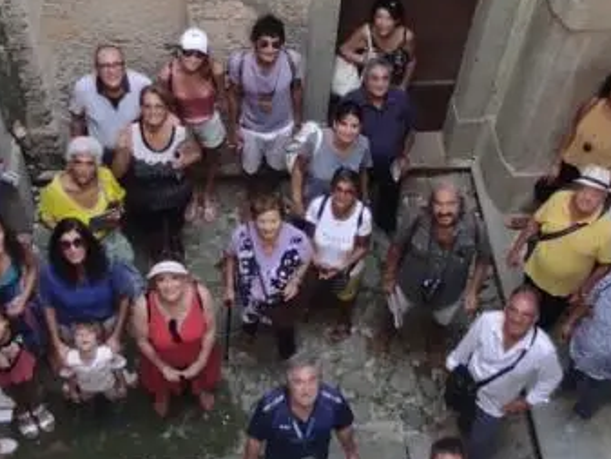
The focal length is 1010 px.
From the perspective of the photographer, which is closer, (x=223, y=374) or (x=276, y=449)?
(x=276, y=449)

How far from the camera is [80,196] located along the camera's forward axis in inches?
223

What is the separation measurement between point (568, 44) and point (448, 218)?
1595 mm

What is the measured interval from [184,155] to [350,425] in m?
1.97

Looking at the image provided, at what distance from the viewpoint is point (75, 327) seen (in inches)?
216

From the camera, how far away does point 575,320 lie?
6.04 m

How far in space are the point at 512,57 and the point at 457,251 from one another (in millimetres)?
1868

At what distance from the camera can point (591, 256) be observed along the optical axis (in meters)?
5.71

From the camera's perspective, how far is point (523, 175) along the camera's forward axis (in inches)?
285

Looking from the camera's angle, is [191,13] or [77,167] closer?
[77,167]

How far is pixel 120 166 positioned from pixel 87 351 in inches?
50.5

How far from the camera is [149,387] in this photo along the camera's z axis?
235 inches

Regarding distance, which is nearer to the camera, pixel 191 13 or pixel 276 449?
pixel 276 449

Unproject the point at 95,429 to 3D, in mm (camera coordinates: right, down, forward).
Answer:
(-1277, 1213, 6139)

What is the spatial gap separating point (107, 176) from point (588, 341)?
9.43ft

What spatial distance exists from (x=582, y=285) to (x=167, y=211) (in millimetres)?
2601

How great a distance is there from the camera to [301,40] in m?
6.89

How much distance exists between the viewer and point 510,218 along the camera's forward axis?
24.4 feet

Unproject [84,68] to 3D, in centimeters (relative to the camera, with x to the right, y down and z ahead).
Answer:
(-152, -111, 702)

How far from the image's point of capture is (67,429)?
612cm

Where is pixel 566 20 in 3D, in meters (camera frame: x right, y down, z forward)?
(1.59, -1.26, 6.19)
